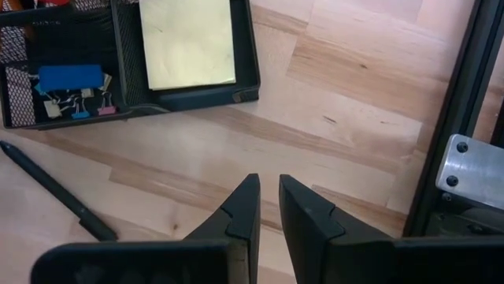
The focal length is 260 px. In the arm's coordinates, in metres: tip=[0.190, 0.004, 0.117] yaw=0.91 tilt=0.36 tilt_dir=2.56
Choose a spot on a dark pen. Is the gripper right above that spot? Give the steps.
Dark pen: pixel (90, 222)
Going straight down, the gripper lands at: (265, 160)
Gap right in the picture ≈ -0.163 m
Gap up in the picture ≈ -0.059 m
Picture right, in the arm's axes = (cos(yaw), sin(yaw)) = (cos(0.91), sin(0.91)) = (0.614, 0.790)
Picture up, in the arm's axes = (-sin(yaw), cos(yaw)) = (-0.790, 0.614)
Move = gap right × picture right + gap up × picture up = -0.163 × (0.614, 0.790) + (-0.059) × (-0.790, 0.614) = (-0.053, -0.165) m
New position = tip + move = (0.190, 0.004) + (-0.053, -0.165) = (0.137, -0.161) m
Distance to move = √((-0.053)² + (-0.165)²) = 0.173 m
Lined up (within 0.02 m)? 0.173 ≥ 0.02, so no
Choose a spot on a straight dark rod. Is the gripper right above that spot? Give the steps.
Straight dark rod: pixel (475, 64)
Going straight down, the gripper lands at: (265, 160)
Gap right in the picture ≈ 0.189 m
Gap up in the picture ≈ 0.089 m
Picture right, in the arm's axes = (cos(yaw), sin(yaw)) = (cos(0.91), sin(0.91)) = (0.614, 0.790)
Picture up, in the arm's axes = (-sin(yaw), cos(yaw)) = (-0.790, 0.614)
Move = gap right × picture right + gap up × picture up = 0.189 × (0.614, 0.790) + 0.089 × (-0.790, 0.614) = (0.046, 0.204) m
New position = tip + move = (0.190, 0.004) + (0.046, 0.204) = (0.236, 0.208) m
Distance to move = √(0.046² + 0.204²) = 0.209 m
Lined up (within 0.02 m)? 0.209 ≥ 0.02, so no
